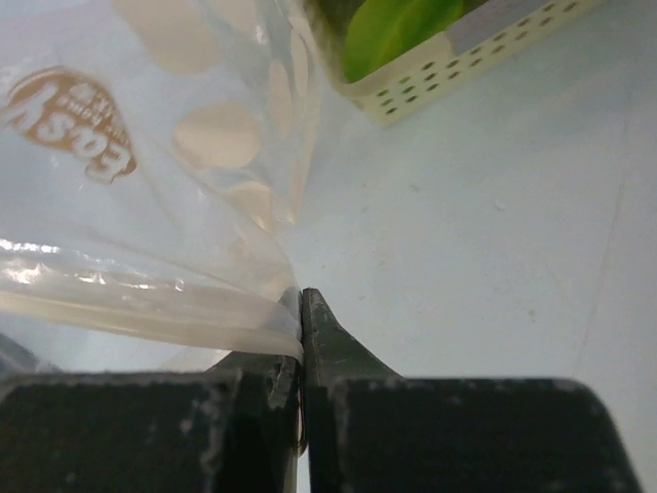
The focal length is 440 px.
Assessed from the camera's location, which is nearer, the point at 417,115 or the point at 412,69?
the point at 412,69

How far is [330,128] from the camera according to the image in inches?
13.12

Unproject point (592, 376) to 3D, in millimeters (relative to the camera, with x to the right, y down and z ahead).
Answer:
(152, 75, 260)

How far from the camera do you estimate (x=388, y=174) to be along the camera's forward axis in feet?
1.032

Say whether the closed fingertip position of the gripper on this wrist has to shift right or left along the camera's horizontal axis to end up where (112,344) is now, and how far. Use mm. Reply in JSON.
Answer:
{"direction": "left", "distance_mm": 183}

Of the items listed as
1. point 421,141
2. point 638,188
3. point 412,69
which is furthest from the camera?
point 421,141

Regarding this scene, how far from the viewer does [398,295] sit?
0.992 feet

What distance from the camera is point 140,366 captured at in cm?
36.9

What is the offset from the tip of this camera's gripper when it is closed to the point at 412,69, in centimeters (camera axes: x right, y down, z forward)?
(5.3, -11.2, 8.9)

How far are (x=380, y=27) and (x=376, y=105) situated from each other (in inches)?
1.83

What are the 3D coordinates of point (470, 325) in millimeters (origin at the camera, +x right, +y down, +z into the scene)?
(90, 50, 285)

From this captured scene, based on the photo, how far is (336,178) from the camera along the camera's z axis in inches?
12.89

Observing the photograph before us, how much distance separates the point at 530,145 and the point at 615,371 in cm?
14.2

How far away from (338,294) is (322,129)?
0.124 m

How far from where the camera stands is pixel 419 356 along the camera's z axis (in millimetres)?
293

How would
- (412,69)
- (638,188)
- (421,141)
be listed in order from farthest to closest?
(421,141)
(638,188)
(412,69)

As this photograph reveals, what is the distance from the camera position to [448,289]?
0.292 m

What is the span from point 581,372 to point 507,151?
14.1 centimetres

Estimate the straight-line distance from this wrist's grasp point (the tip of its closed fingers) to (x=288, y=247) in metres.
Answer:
0.186

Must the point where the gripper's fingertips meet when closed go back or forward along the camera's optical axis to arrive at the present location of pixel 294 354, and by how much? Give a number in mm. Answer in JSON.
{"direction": "back", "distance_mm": 59}

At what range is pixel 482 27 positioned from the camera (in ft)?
0.747

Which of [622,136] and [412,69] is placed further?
[622,136]

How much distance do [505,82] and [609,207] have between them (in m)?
0.102

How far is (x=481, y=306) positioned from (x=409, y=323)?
4.7 centimetres

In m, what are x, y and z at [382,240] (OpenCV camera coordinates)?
(0.037, -0.004, 0.310)

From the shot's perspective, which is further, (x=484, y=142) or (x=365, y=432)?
(x=484, y=142)

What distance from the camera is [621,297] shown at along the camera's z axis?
0.260 m
